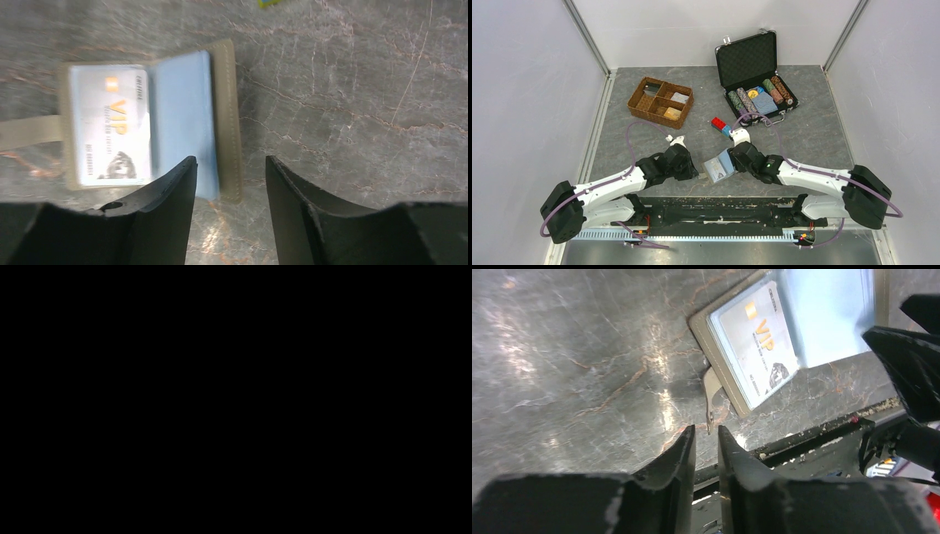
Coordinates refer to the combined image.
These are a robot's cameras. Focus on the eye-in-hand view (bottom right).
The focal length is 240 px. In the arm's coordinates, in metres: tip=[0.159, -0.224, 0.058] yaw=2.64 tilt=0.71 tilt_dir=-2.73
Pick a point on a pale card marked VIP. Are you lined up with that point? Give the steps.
Pale card marked VIP: pixel (759, 341)
Spot straight below the gripper: (676, 406)
Offset right in the picture ≈ 0.070 m
Offset up in the picture ≈ 0.049 m
Picture right, in the arm's axes = (cos(yaw), sin(yaw)) = (cos(2.64), sin(2.64)) = (-0.877, 0.481)
Picture up, in the arm's axes = (-sin(yaw), cos(yaw)) = (-0.481, -0.877)
Move = offset right · picture right + offset up · picture up = 0.070 · (-0.877, 0.481) + 0.049 · (-0.481, -0.877) = (-0.085, -0.009) m
Target = tip + move = (0.159, -0.224) + (-0.085, -0.009) = (0.074, -0.233) m
Distance to move = √((-0.085)² + (-0.009)²) = 0.085 m
Lined up (within 0.02 m)? 0.085 ≥ 0.02, so no
